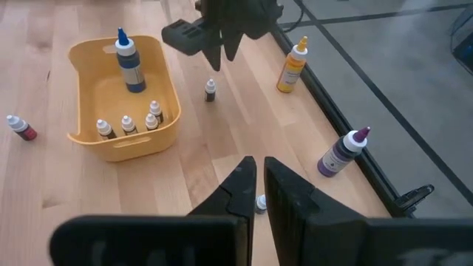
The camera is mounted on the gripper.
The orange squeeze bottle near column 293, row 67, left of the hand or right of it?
Confirmed: right.
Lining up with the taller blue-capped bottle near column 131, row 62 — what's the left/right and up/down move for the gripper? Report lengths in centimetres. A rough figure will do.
I'd say 18 cm to the left and 3 cm up.
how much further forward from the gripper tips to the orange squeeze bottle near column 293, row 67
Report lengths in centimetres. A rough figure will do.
It's 36 cm.
